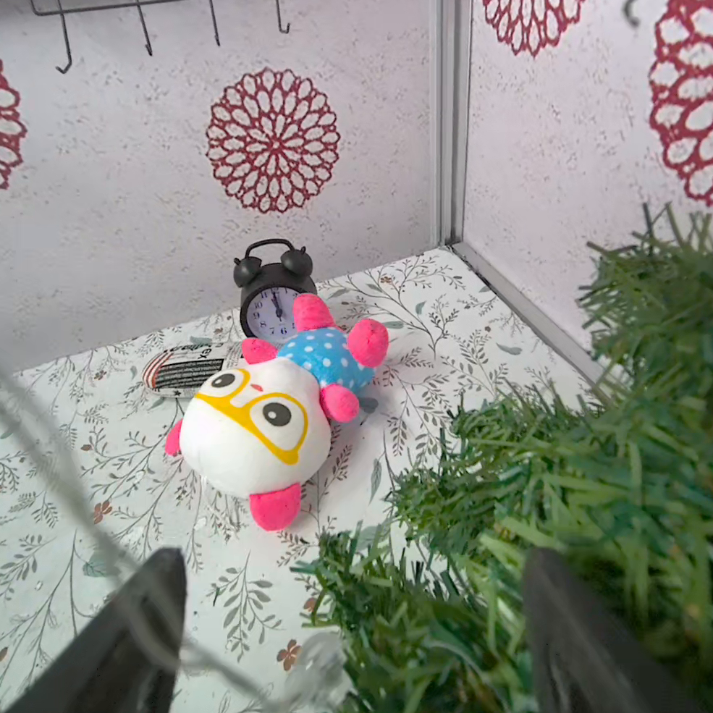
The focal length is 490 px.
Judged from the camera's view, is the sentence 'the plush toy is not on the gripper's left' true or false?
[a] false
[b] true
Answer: [a]
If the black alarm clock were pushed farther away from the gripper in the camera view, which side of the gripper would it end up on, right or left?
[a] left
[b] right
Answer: [a]
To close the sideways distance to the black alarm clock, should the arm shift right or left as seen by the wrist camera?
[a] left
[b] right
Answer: [a]
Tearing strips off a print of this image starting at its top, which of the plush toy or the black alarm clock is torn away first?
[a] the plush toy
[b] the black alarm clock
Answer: [b]
